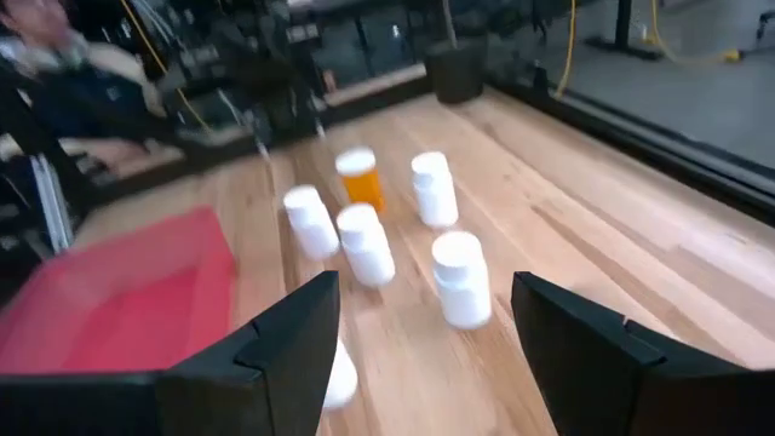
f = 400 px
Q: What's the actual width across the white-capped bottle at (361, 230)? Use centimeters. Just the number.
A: 3.8
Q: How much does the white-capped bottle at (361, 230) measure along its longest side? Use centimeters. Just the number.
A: 7.9
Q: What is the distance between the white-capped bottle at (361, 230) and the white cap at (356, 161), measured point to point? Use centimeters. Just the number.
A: 13.4
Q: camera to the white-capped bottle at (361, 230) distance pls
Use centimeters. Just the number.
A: 33.6
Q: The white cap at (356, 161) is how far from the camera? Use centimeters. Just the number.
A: 44.7
